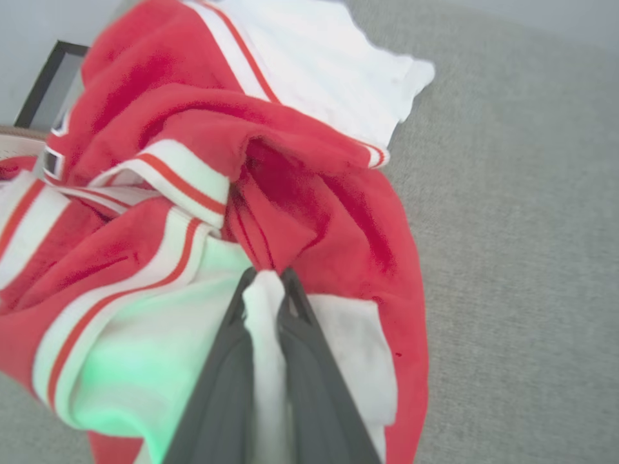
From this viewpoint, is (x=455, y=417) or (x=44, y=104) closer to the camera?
(x=455, y=417)

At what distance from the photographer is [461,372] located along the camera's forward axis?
0.514ft

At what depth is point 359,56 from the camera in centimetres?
19.7

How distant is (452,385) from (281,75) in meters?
0.174

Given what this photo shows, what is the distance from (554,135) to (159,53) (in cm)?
22.7

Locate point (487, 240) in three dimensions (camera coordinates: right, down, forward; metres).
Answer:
(0.094, 0.005, 0.178)

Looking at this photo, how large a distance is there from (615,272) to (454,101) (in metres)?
0.130

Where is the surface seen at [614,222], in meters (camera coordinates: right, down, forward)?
(0.172, -0.005, 0.189)

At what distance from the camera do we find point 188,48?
142mm

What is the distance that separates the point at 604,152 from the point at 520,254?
3.75 inches

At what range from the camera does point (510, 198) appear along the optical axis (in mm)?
187

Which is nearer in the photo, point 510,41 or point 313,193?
point 313,193

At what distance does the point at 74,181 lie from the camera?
13.4 centimetres

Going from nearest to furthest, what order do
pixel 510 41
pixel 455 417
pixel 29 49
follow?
1. pixel 455 417
2. pixel 510 41
3. pixel 29 49

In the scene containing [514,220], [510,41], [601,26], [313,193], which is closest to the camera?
[313,193]

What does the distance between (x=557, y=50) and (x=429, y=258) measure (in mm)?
194

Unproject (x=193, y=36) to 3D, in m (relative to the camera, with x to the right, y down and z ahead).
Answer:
(-0.053, -0.090, 0.142)

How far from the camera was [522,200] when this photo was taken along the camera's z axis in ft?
0.613

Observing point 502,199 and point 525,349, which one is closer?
point 525,349

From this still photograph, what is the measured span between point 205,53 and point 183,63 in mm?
11

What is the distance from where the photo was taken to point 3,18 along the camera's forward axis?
1.520 ft

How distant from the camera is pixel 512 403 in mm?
155

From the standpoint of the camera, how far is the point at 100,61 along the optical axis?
15.4cm
